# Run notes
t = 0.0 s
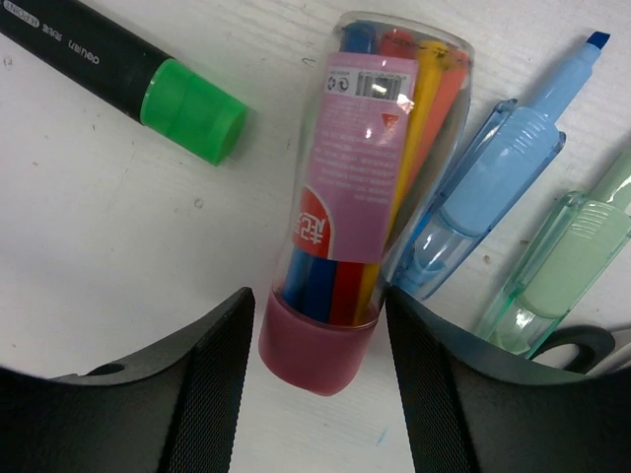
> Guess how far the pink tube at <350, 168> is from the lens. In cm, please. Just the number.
11.0
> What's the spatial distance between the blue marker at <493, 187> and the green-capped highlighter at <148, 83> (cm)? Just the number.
12.5
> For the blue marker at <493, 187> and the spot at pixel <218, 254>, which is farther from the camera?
spot at pixel <218, 254>
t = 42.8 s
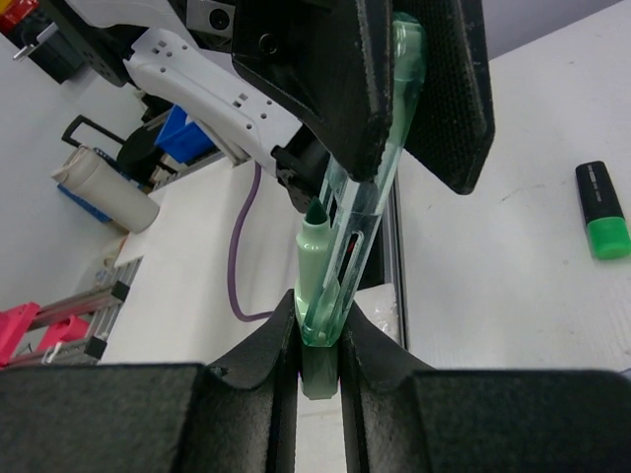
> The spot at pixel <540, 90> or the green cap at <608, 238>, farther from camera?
spot at pixel <540, 90>
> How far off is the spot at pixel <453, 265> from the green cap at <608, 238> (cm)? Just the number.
13.2
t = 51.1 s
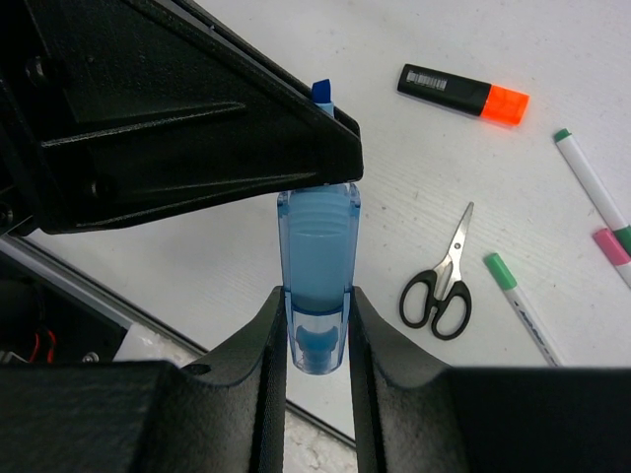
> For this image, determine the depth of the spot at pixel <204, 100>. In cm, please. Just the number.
9.7
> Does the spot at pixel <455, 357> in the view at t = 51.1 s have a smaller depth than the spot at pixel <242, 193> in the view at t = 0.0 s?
No.
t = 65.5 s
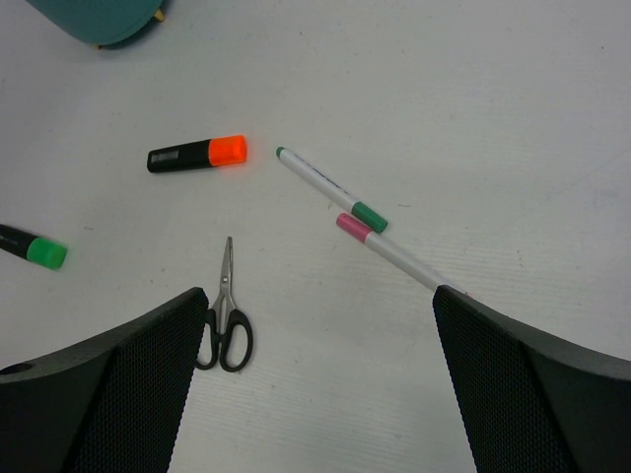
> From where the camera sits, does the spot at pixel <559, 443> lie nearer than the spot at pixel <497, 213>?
Yes.
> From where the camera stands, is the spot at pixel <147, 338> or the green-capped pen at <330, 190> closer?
spot at pixel <147, 338>
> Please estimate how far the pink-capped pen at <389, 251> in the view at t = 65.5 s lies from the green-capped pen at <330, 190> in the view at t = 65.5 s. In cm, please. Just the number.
7.4
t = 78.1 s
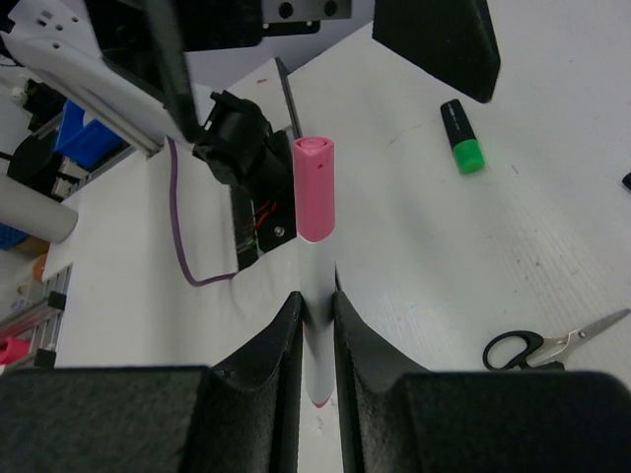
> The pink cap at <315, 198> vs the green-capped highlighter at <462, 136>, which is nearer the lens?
pink cap
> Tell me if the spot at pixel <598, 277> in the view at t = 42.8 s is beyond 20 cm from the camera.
Yes.
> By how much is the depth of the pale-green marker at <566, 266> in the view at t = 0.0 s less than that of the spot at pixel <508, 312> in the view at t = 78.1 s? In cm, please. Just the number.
19.7
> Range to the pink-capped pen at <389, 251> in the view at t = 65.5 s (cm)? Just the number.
30.9
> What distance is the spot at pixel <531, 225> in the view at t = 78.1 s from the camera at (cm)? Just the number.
36.3
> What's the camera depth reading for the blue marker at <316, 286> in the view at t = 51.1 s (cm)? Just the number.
13.2
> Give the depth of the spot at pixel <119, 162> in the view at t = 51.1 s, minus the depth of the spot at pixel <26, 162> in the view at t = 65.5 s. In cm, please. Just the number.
-34.4
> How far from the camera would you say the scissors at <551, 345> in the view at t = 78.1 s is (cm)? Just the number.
31.2
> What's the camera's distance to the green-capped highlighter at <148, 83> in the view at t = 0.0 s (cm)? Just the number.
13.3
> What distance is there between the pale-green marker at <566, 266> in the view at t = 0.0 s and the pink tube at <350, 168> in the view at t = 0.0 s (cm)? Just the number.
9.5
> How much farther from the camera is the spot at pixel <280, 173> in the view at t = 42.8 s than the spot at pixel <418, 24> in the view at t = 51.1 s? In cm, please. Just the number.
6.3
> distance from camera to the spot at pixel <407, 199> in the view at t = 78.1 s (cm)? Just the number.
44.3
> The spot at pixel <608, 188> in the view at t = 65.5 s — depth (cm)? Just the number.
28.3
